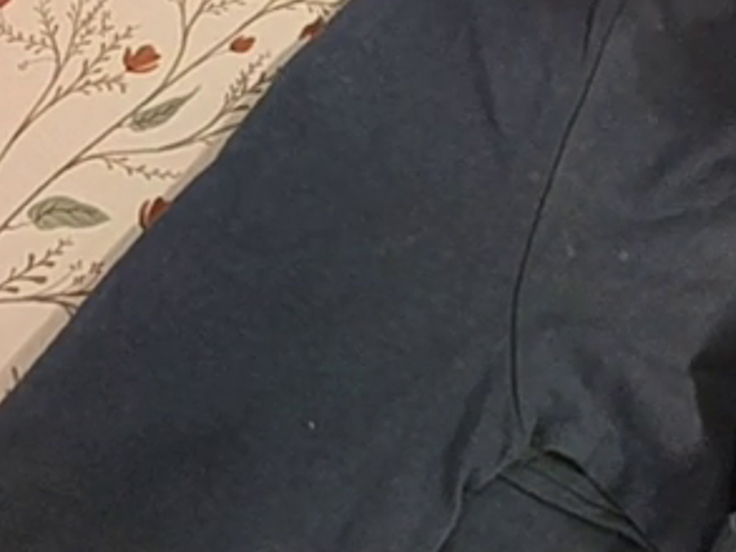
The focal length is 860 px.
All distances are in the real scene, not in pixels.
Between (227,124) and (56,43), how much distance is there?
0.204ft

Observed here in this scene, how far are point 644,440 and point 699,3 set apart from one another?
157 millimetres

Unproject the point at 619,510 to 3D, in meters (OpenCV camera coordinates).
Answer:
(0.066, 0.062, 0.213)

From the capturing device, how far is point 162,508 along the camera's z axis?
7.90 inches

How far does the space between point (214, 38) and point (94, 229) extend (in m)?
0.07

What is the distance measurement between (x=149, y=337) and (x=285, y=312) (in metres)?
0.04

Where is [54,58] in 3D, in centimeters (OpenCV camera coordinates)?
(-9.7, -6.6, 24.5)

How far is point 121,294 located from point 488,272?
0.10 metres

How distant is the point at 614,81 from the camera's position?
26.0cm

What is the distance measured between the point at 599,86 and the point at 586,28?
22 millimetres

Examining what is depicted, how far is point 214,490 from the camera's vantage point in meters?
0.20

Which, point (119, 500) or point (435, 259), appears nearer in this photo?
point (119, 500)

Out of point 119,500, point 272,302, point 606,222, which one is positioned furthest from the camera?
point 606,222

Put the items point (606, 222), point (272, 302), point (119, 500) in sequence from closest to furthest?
1. point (119, 500)
2. point (272, 302)
3. point (606, 222)

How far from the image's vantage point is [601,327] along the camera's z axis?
9.09 inches

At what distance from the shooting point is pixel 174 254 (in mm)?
222

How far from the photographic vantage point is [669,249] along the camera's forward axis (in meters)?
0.24

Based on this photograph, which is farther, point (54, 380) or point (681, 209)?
point (681, 209)

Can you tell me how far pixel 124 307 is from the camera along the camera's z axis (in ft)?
0.71

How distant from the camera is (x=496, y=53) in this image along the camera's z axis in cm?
25.7

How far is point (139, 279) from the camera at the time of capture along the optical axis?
0.22 metres

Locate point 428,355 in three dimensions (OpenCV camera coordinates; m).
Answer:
(0.016, 0.021, 0.222)
